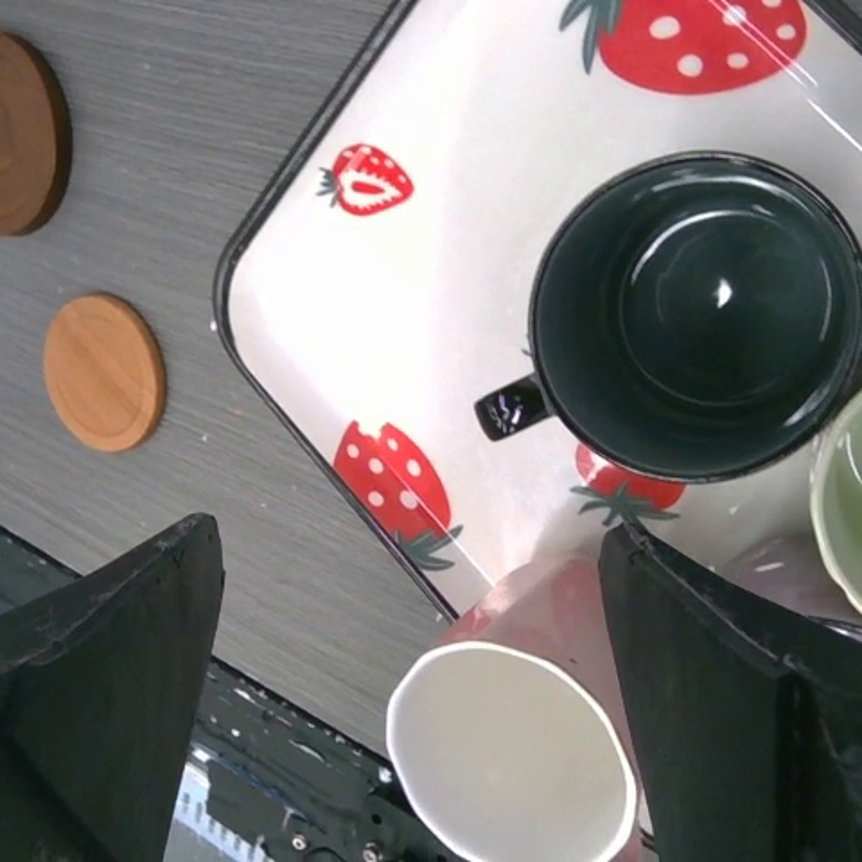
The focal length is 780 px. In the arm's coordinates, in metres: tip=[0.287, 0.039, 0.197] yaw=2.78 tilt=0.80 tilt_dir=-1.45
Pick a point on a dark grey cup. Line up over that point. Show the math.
Dark grey cup: at (701, 315)
Going straight down, the gripper lands at: (614, 407)
Gap right in the picture ~ 0.032 m
Gap up in the picture ~ 0.038 m
Picture right, in the arm's axes = (cos(yaw), sin(yaw)) = (cos(2.78), sin(2.78)) = (-0.935, 0.354)
Picture up, in the arm's axes = (-sin(yaw), cos(yaw)) = (-0.354, -0.935)
Move = gap right * picture right + gap up * picture up = 0.032 * (-0.935, 0.354) + 0.038 * (-0.354, -0.935) = (-0.043, -0.024) m
Target = tip + move = (0.287, 0.039) + (-0.043, -0.024) = (0.244, 0.015) m
Length of the move = sqrt((-0.043)**2 + (-0.024)**2) = 0.049 m
Lined up before moving (within 0.02 m)? 0.049 >= 0.02, so no
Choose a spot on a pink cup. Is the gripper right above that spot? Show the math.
Pink cup: at (505, 710)
Going straight down, the gripper lands at: (614, 407)
Gap right in the picture ~ -0.012 m
Gap up in the picture ~ -0.088 m
Picture right, in the arm's axes = (cos(yaw), sin(yaw)) = (cos(2.78), sin(2.78)) = (-0.935, 0.354)
Picture up, in the arm's axes = (-sin(yaw), cos(yaw)) = (-0.354, -0.935)
Move = gap right * picture right + gap up * picture up = -0.012 * (-0.935, 0.354) + (-0.088) * (-0.354, -0.935) = (0.042, 0.078) m
Target = tip + move = (0.287, 0.039) + (0.042, 0.078) = (0.329, 0.117) m
Length of the move = sqrt(0.042**2 + 0.078**2) = 0.089 m
Lined up (within 0.02 m)? 0.089 >= 0.02, so no
